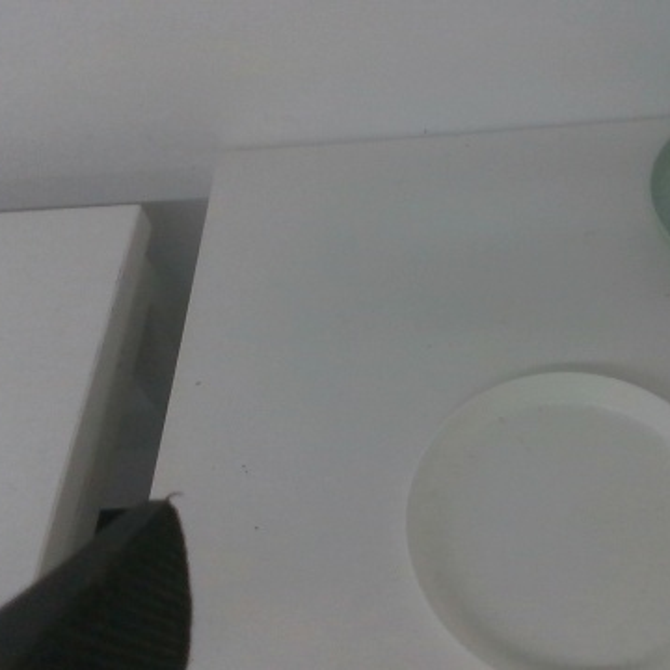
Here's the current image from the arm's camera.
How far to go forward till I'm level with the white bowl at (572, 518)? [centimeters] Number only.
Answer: 31.0
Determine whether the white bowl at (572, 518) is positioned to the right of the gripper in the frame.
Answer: Yes
